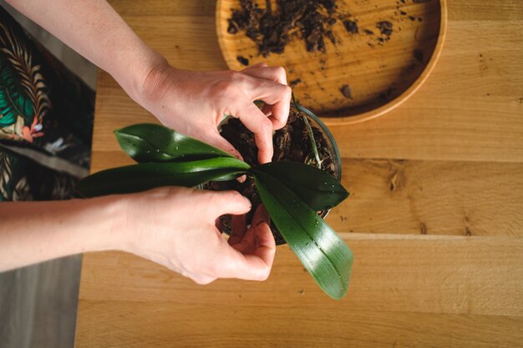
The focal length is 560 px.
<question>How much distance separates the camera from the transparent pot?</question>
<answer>0.533 m.</answer>
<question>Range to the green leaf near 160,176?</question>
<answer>0.447 m.</answer>
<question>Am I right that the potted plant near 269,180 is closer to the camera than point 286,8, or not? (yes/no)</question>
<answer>Yes.</answer>
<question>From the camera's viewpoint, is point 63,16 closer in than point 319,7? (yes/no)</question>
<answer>Yes.</answer>
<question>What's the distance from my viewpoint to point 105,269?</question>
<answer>0.623 m.</answer>
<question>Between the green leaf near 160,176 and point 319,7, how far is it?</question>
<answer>0.305 m.</answer>
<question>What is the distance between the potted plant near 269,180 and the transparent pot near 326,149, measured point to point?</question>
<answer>0.089 m.</answer>
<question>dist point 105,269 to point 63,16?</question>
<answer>0.274 m.</answer>
